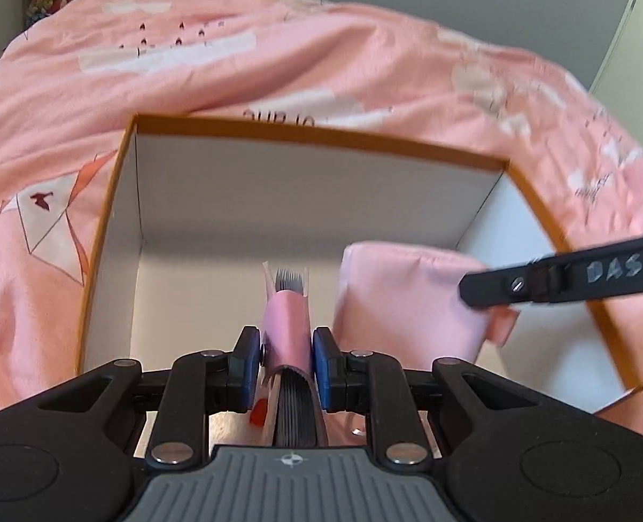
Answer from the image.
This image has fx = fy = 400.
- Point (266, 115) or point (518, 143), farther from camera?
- point (518, 143)
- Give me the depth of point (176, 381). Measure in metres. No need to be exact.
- about 0.09 m
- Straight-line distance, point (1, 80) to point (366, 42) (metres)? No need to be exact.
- about 0.46 m
